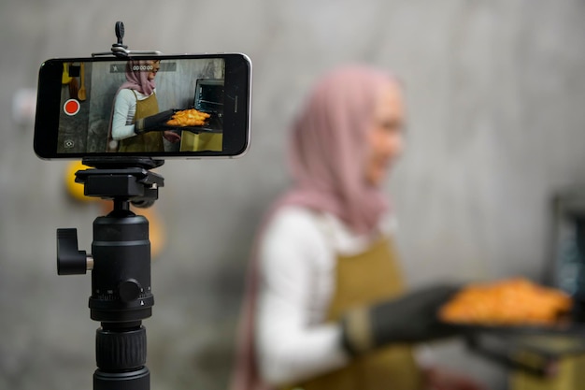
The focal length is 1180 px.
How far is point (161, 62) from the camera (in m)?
0.778
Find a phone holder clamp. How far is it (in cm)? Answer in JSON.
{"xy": [123, 48], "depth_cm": 77.4}
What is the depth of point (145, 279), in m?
0.751
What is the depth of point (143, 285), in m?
0.749
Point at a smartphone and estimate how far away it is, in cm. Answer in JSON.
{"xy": [144, 106], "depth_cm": 77.4}
